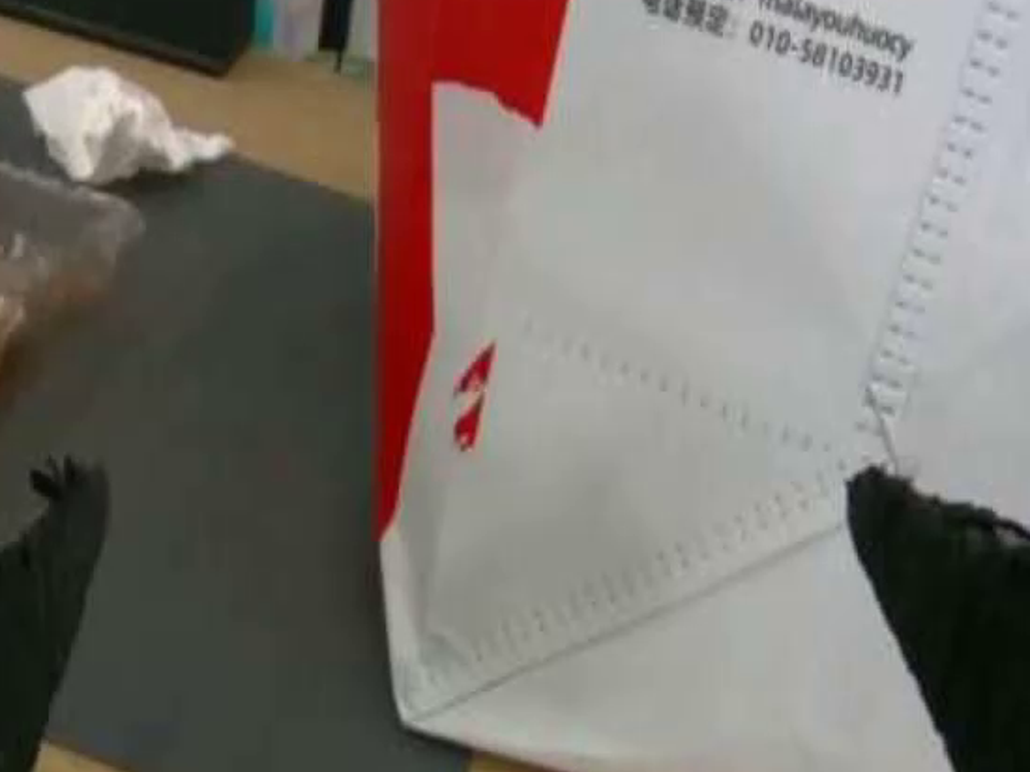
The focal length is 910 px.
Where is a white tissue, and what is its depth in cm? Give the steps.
Position in the image: (105, 128)
Edges: (122, 77), (136, 172)
Apparent span = √((136 - 122)² + (172 - 77)²) = 96 px
Actual span ≈ 5.2 cm
Depth = focal length × actual span / apparent span = 910 × 5.2 / 96 = 49.3 cm
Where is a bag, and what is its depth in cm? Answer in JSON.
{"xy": [823, 152], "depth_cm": 19.3}
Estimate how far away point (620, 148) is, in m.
0.202
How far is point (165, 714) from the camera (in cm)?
25.7
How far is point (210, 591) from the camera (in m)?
0.296
